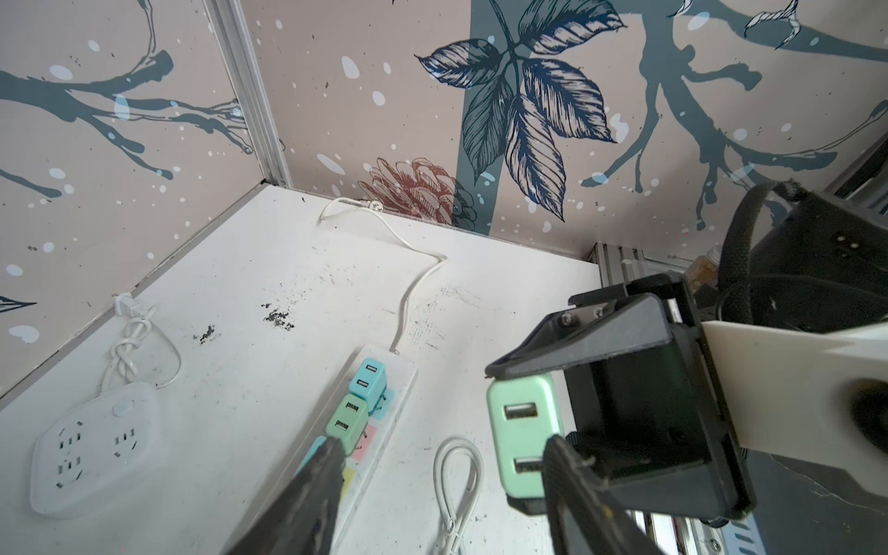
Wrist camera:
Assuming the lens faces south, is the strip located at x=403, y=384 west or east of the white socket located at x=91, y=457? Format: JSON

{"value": "west"}

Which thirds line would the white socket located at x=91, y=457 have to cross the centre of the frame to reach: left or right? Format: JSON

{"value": "right"}

